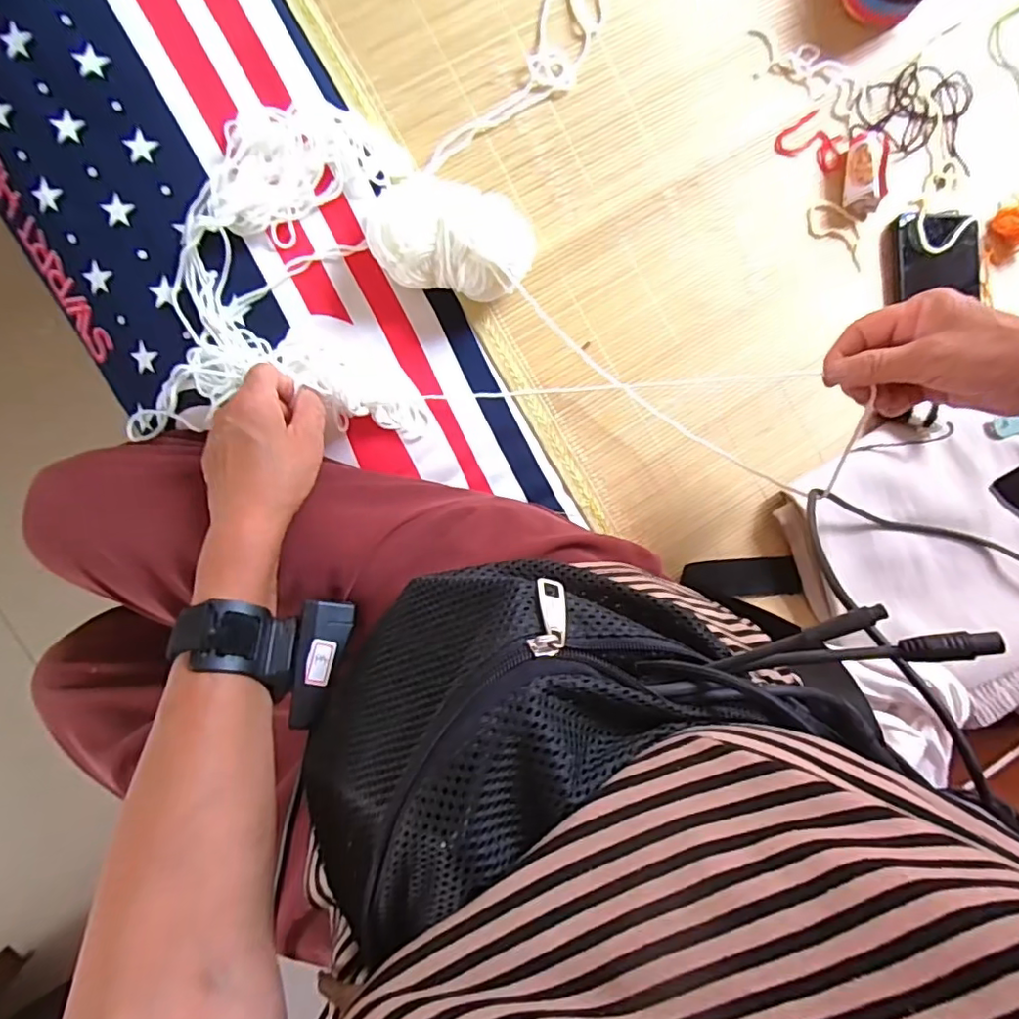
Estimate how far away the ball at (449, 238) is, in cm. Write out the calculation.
Edge pixels: (363, 217), (534, 260)
Actual span ≈ 13.0 cm
Span in pixels = √((534 − 363)² + (260 − 217)²) = 176 px
Focal length ≈ 570 px
Depth = focal length × actual span / span in pixels = 570 × 13.0 / 176 = 42.1 cm
